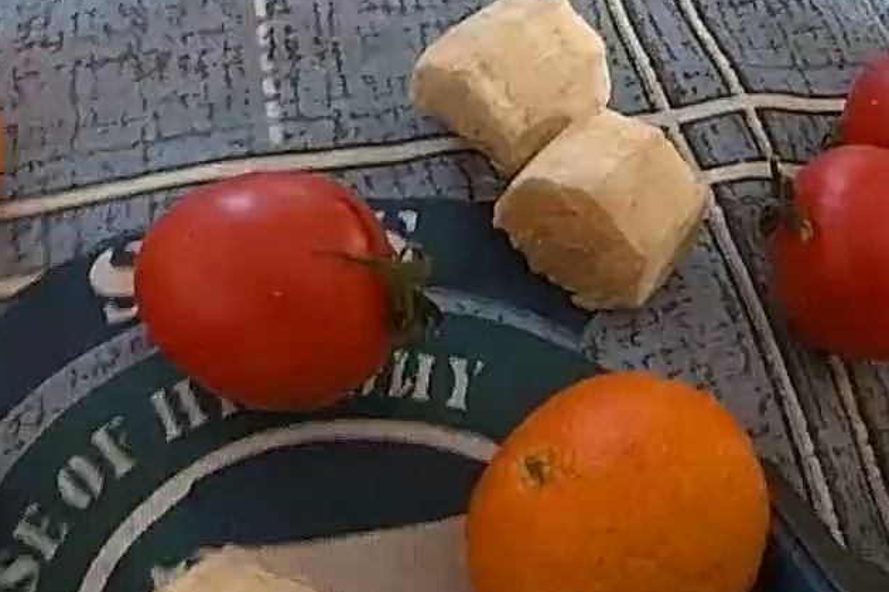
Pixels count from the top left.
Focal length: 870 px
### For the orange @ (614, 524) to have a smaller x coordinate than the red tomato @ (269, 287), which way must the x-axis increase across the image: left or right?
left

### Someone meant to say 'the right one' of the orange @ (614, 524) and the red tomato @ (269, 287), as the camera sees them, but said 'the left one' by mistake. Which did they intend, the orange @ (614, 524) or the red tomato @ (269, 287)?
the orange

